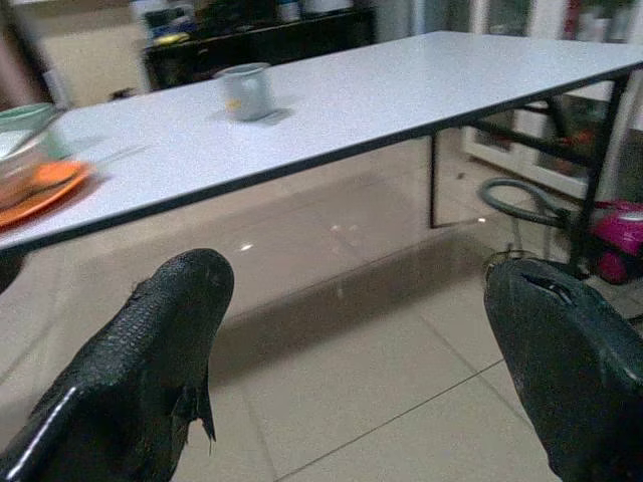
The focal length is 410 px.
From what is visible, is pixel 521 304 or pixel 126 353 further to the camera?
pixel 521 304

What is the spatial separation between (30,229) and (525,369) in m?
0.50

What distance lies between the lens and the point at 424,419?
89.8 cm

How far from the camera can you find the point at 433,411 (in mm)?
909

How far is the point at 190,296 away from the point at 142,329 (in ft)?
0.04

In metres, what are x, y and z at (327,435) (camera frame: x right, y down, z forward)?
(-0.001, 0.427, 0.896)

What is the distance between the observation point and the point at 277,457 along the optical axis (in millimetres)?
870

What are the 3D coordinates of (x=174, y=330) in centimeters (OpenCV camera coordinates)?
(-2.6, 1.5, 6.9)

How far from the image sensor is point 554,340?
73mm

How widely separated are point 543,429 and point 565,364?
0.02 metres

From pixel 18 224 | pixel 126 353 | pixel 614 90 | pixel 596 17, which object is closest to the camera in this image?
pixel 126 353

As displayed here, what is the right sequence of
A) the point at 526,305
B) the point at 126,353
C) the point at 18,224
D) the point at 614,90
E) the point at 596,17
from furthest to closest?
the point at 596,17, the point at 614,90, the point at 18,224, the point at 526,305, the point at 126,353

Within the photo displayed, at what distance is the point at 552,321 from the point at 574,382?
0.01m

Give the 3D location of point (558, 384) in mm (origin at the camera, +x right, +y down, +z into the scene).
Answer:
(42, 25, 73)

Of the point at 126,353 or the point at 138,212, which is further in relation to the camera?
the point at 138,212

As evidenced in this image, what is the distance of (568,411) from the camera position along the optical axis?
7.0 cm

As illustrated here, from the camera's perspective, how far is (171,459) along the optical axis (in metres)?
0.07

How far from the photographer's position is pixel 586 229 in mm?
1026

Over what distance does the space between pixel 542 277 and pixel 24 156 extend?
56.1 cm

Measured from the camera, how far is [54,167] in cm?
55.2

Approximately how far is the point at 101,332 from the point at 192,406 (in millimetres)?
22

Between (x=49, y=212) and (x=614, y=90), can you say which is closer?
(x=49, y=212)

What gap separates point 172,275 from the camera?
0.08m
